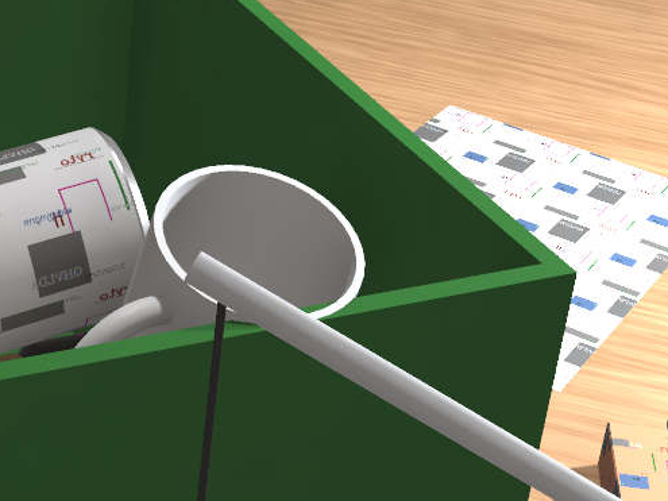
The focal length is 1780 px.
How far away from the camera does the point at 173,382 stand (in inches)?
22.29

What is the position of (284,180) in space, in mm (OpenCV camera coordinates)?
(-18, -25, 629)

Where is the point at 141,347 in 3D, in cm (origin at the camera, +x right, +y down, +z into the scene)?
(-6.0, 3.0, 55.7)

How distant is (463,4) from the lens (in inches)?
57.48

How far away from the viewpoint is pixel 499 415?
0.650 m

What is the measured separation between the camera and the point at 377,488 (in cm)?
63.7

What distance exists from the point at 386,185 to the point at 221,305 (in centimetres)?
31.2

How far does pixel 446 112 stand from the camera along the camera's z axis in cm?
127.0

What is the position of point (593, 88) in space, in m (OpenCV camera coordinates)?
(0.195, -0.122, 1.341)

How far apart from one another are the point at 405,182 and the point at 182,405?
0.575 ft

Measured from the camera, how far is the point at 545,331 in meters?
0.640

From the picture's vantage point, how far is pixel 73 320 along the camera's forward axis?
2.210 ft

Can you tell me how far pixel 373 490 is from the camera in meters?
0.637

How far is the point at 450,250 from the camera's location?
689 millimetres
